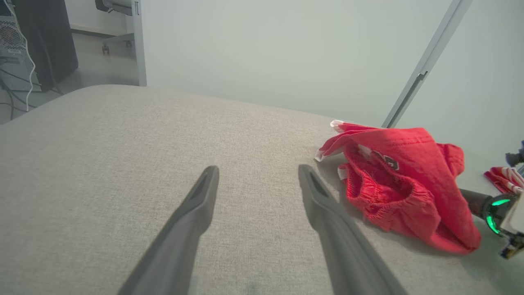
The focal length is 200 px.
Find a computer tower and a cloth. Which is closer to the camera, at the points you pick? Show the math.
Computer tower: at (46, 41), depth: about 76.1 cm
Cloth: at (399, 172), depth: about 22.8 cm
Compare the depths: 22.8 < 76.1
Answer: cloth
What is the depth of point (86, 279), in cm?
13.8
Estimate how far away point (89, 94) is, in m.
0.351
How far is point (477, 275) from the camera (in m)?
0.208
